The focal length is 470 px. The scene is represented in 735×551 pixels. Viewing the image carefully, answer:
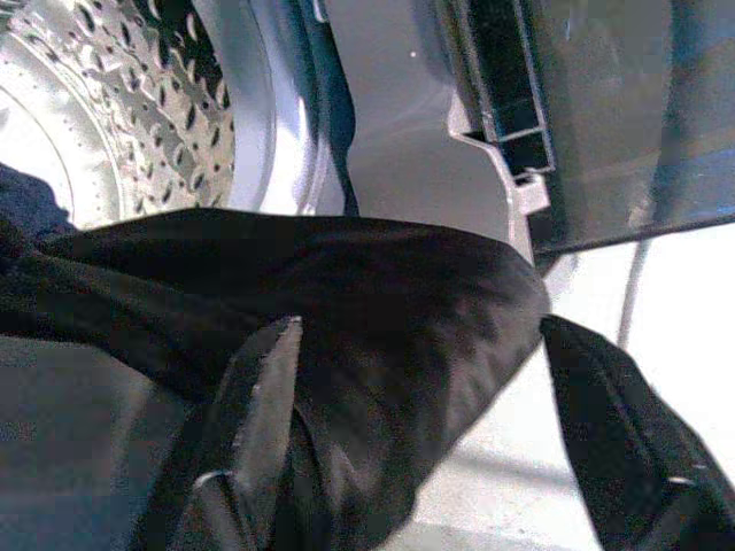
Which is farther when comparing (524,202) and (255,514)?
(524,202)

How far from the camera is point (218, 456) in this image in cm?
6.8

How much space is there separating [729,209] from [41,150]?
0.58m

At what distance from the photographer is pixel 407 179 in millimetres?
230

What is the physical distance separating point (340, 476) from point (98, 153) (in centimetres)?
50.5

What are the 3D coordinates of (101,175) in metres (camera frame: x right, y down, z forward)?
(-0.285, -0.102, 0.492)

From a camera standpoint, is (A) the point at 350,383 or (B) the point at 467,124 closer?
(A) the point at 350,383

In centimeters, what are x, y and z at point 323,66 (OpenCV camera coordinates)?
(-2.9, -13.0, 29.3)

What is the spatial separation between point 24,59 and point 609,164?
20.89 inches

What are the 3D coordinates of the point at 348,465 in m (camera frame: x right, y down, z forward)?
(-0.004, 0.043, 0.101)

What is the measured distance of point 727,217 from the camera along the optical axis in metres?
0.20

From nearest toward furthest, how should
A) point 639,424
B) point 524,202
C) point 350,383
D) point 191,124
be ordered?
point 639,424 → point 350,383 → point 524,202 → point 191,124

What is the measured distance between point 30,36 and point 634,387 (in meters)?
0.57

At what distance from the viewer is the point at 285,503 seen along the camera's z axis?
0.09m

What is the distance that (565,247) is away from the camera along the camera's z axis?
0.22m

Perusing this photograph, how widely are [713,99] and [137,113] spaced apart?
1.496 ft

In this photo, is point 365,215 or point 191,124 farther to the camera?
point 191,124

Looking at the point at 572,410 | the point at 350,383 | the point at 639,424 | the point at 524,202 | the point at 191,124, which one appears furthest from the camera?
the point at 191,124

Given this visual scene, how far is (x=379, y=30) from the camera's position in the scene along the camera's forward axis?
0.774 feet

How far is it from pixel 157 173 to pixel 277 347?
43.5cm

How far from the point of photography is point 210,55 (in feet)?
1.23

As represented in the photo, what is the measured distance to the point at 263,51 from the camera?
12.59 inches

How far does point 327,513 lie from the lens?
0.10 metres
